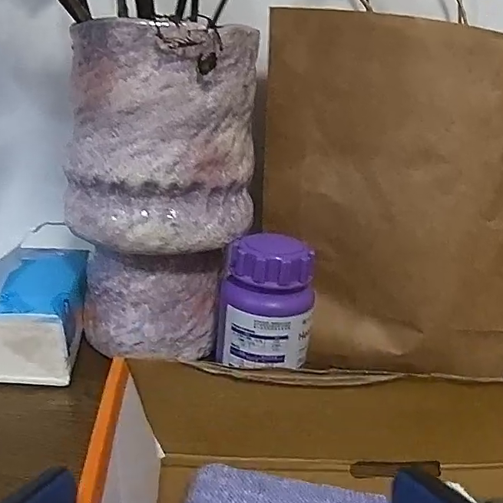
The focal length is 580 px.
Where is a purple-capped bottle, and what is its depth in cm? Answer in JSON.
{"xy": [266, 302], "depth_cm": 36.4}
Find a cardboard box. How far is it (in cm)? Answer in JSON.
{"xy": [347, 431], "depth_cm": 31.7}
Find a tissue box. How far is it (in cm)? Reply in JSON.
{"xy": [18, 341], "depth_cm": 36.4}
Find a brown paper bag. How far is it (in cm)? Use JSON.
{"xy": [402, 143], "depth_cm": 35.9}
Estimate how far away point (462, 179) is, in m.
0.359
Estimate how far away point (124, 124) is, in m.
0.321
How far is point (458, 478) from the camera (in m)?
0.326
